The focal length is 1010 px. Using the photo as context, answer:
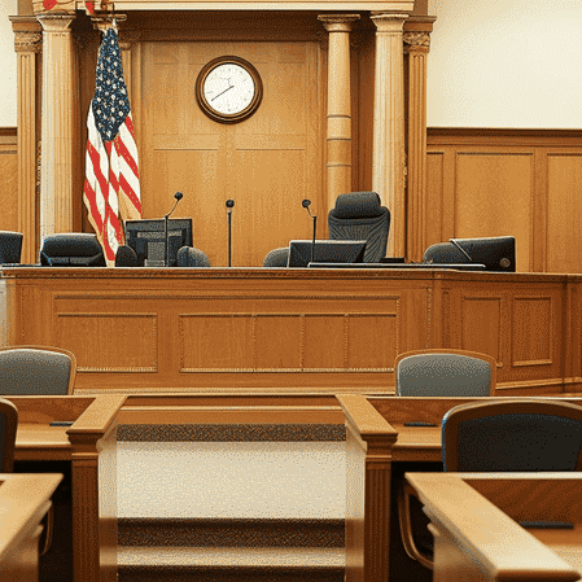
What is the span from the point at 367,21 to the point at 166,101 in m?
2.12

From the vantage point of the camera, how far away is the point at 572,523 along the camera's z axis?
2.13 m

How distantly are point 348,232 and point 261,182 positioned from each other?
2575 millimetres

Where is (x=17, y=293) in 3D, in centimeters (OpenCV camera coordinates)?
(-182, 1, 666)

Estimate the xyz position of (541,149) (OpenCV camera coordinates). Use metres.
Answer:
(2.58, -1.45, 10.85)

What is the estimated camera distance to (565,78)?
1072 cm

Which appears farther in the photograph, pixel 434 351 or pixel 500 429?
pixel 434 351

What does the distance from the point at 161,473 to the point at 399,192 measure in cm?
557

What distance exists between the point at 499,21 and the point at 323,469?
667 centimetres

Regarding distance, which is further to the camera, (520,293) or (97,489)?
(520,293)

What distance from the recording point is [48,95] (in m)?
9.71

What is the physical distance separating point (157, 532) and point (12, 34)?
7447mm

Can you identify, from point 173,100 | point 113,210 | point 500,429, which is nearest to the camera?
point 500,429

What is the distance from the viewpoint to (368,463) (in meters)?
3.24

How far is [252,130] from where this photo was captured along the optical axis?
406 inches

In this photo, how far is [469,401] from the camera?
12.2 ft

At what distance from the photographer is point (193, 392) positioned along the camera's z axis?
21.8ft

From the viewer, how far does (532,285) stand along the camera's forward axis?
7.41 m

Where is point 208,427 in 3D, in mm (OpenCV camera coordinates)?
(-538, 884, 6541)

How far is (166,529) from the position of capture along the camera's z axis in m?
4.10

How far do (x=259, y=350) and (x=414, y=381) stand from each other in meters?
2.53

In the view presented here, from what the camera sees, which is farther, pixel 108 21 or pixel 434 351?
pixel 108 21

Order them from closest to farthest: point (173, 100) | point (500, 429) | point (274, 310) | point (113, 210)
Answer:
point (500, 429)
point (274, 310)
point (113, 210)
point (173, 100)
